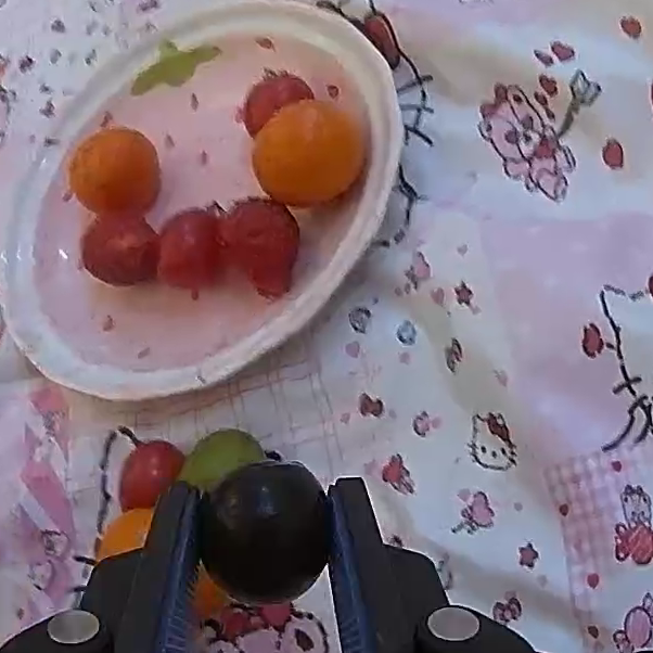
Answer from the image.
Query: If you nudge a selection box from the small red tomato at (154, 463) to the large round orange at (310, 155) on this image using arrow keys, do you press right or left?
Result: right
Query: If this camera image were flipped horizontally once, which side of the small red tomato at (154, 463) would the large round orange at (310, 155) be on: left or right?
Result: left
